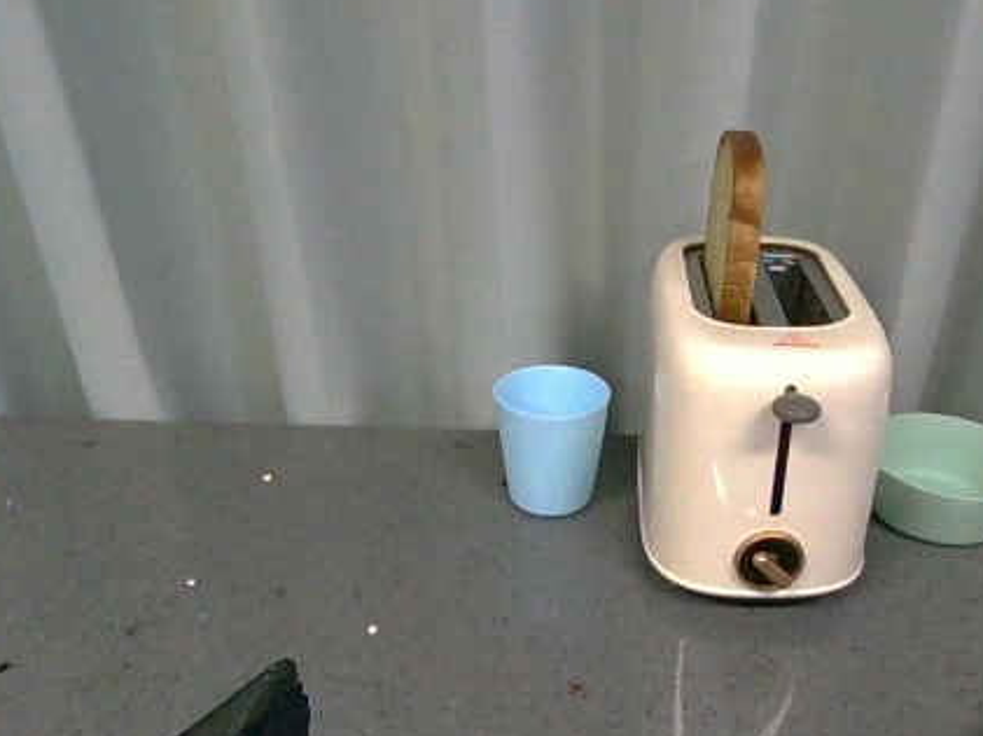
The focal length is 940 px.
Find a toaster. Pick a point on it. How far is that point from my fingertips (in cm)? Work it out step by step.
Where the fingertips would meet: at (685, 696), depth ≈ 10.2 cm
Toaster: at (757, 463), depth ≈ 49.7 cm
Forward = object depth − fingertip depth = 49.7 − 10.2 = 39.5 cm
Right of the fingertips ≈ 7.3 cm
Down from the fingertips ≈ -4.1 cm
Distance = √(forward² + right² + down²) = √(39.5² + 7.3² + (-4.1)²) = 40.4 cm
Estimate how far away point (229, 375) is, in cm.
76.2
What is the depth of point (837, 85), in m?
0.64
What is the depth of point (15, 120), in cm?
60.8
